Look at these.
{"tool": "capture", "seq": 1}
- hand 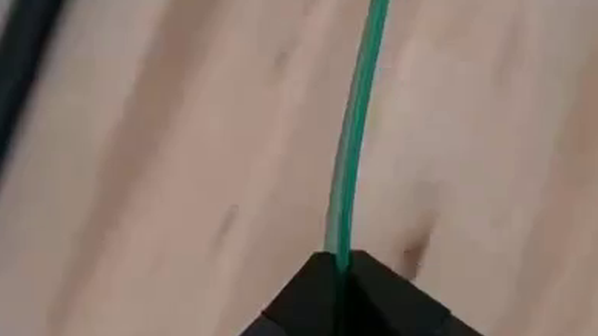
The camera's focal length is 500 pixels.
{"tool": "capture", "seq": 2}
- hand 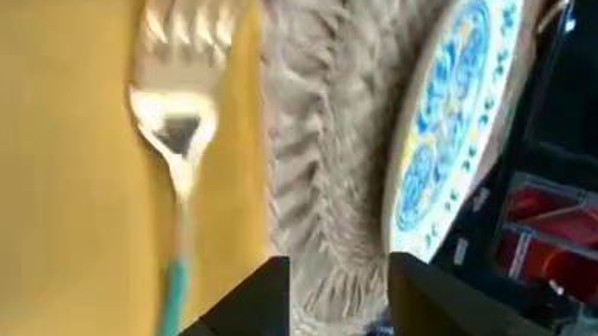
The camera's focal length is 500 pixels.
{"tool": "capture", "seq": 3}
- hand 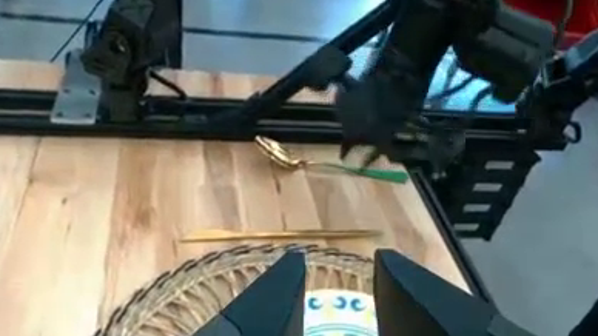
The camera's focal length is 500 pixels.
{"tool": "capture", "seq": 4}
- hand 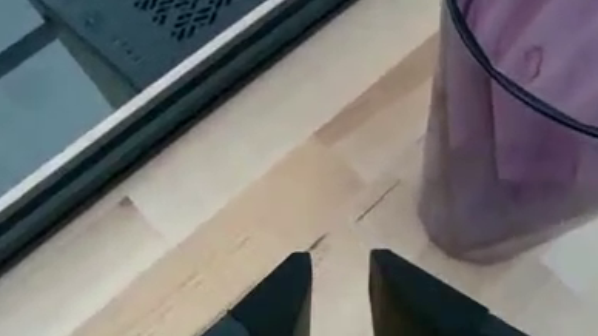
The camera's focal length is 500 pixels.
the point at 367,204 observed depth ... 268 mm
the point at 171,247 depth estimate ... 267 mm
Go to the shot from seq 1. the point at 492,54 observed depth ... 253 mm
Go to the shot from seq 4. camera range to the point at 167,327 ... 249 mm
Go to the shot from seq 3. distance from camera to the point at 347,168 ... 651 mm
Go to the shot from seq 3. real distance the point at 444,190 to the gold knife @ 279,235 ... 342 mm
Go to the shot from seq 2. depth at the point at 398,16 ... 232 mm
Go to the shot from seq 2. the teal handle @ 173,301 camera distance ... 149 mm
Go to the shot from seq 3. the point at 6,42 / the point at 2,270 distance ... 2150 mm
